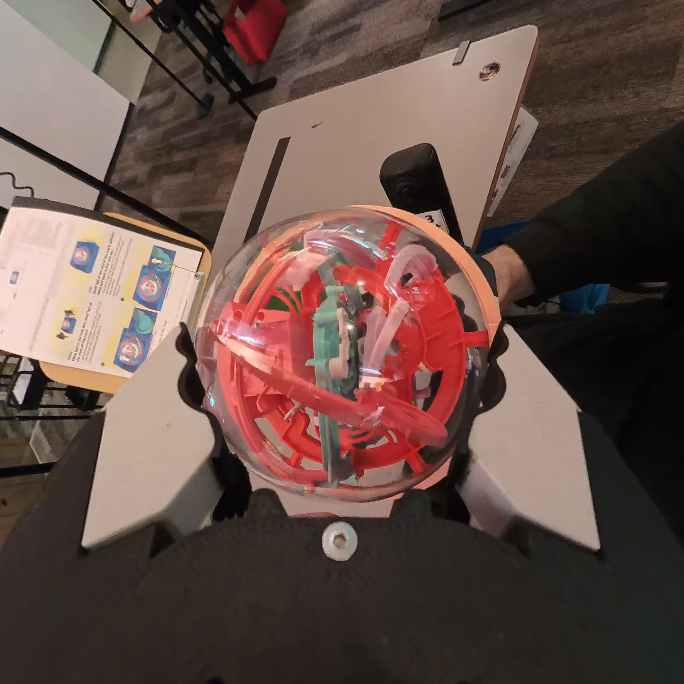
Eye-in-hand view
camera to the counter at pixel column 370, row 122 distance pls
It's 65.5 centimetres away.

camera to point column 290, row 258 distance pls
It's 13.0 centimetres away.

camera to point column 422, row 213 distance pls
It's 24.6 centimetres away.

